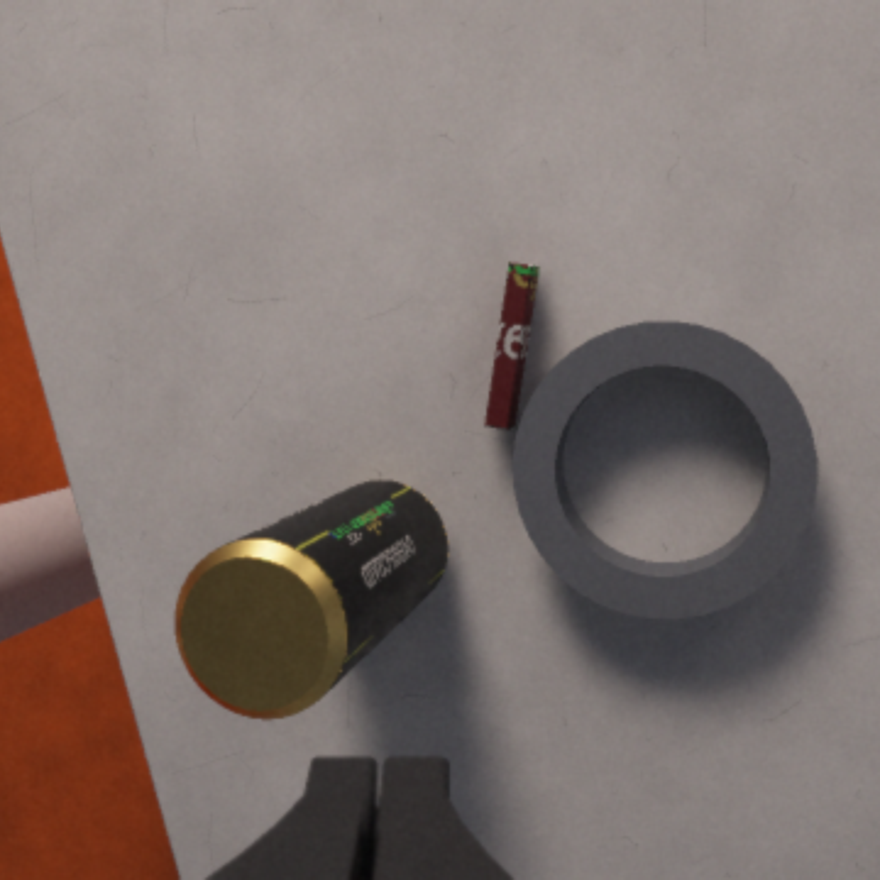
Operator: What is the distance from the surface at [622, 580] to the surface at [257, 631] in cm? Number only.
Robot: 15
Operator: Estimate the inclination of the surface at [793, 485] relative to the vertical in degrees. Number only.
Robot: 90
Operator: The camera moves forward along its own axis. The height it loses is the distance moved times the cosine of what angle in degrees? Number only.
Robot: 15
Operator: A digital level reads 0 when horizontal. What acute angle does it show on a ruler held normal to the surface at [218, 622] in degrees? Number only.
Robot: 90
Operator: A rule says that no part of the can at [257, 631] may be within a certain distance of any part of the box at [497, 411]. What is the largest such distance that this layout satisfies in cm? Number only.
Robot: 4
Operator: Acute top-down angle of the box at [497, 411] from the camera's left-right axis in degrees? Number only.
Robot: 82
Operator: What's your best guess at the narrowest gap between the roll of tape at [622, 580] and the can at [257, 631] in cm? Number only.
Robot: 3
